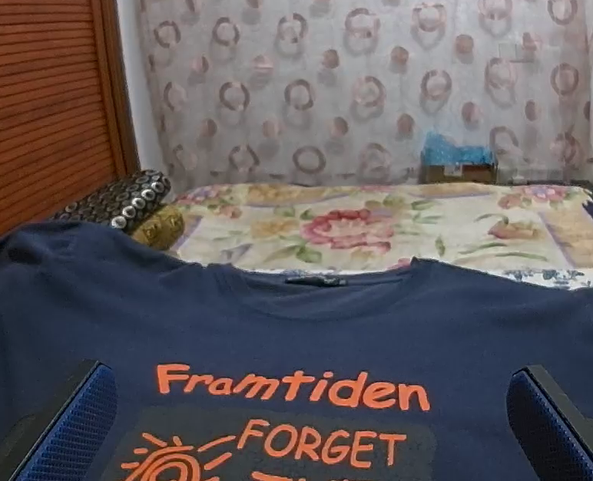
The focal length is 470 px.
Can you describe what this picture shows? A dark blue T-shirt with orange printing is spread out on a bed with a floral sheet, between two blue-padded gripper fingers, with a circle-patterned curtain behind.
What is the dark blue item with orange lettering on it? A T-shirt
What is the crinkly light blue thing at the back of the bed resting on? It is resting on a brown box.
Give me the range from the camera to the dark blue shirt at x=478, y=334. Roughly is fine. about 0.3 m
which is nearer, the point at x=58, y=17 or the point at x=561, y=168 the point at x=58, y=17
Which would the camera see as farther away: the bed at x=402, y=227 or the point at x=135, y=336? the bed at x=402, y=227
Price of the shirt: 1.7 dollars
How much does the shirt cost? The shirt costs 1.7 dollars.
